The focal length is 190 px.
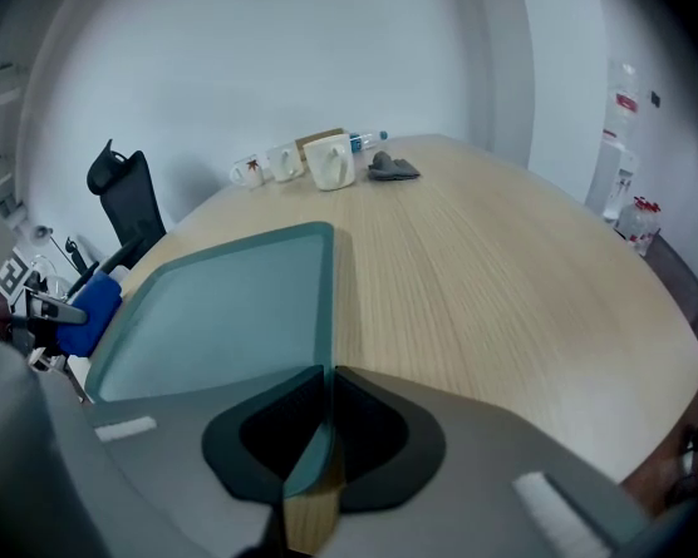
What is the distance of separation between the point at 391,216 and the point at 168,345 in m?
0.280

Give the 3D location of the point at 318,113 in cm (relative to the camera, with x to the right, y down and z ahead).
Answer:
(-11.1, -65.8, 59.7)

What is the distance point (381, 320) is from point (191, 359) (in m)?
0.162

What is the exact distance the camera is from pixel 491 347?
9.4 centimetres

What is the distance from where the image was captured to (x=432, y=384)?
8.8 cm

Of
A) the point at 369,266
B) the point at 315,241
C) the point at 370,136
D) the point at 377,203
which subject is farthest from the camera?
the point at 370,136

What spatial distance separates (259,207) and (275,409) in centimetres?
37.8

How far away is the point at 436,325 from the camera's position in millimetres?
113

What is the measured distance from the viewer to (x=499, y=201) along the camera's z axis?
20.1 cm

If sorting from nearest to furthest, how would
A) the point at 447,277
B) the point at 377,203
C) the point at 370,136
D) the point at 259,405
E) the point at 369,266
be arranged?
the point at 259,405, the point at 447,277, the point at 369,266, the point at 377,203, the point at 370,136

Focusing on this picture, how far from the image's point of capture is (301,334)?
13.2cm

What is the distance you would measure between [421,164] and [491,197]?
193 millimetres

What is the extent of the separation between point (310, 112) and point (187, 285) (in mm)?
784

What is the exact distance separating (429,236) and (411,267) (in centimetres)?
5.0

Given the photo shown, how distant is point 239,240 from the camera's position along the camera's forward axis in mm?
232

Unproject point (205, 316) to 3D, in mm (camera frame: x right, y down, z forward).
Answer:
(-136, 37, 150)

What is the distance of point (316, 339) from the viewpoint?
0.129m

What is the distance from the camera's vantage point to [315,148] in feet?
0.909

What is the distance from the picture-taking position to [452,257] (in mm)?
151

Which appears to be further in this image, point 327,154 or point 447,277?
point 327,154

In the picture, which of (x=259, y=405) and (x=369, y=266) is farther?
(x=369, y=266)

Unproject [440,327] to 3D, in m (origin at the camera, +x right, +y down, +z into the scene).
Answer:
(0.057, 0.030, 0.111)

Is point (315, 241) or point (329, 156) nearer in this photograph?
point (315, 241)
